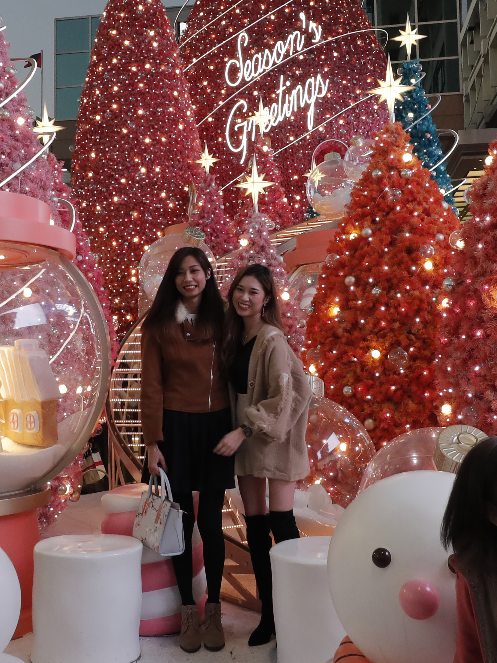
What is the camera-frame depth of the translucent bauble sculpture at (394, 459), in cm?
328.5
